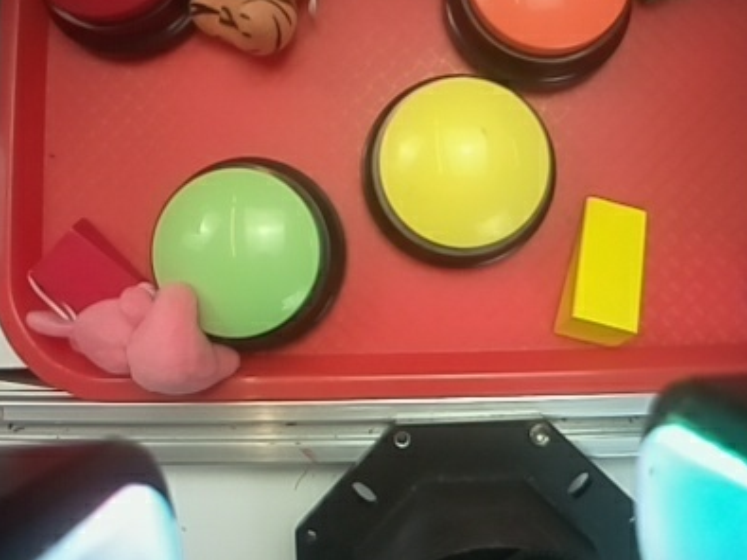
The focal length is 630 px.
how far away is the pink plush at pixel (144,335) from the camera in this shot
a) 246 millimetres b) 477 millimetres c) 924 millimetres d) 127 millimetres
a

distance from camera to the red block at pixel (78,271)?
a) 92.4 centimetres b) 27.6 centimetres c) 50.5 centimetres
b

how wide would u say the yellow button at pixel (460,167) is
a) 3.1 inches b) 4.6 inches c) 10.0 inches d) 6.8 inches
a

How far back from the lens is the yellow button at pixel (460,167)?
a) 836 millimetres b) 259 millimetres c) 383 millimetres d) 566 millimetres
b

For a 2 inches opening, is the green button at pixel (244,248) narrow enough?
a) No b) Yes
a

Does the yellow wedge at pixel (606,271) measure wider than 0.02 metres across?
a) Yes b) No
a

